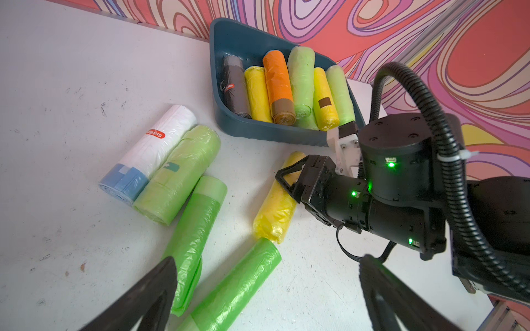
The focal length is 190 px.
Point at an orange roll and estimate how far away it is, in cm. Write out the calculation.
Pixel: (276, 77)
Edge pixels: (267, 90), (290, 86)
Apparent size = sqrt((290 - 267)**2 + (90 - 86)**2) = 23 px
Actual size ~ 4.5 cm
Distance from the camera = focal length * actual size / apparent size = 190 * 4.5 / 23 = 37.2 cm
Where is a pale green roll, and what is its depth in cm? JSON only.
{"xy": [180, 172], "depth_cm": 23.7}
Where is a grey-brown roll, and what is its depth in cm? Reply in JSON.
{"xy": [235, 89], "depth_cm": 35.4}
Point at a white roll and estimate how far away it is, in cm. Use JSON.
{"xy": [161, 137], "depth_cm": 25.3}
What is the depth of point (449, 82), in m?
0.57
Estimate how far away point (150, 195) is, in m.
0.21
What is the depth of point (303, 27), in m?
0.51
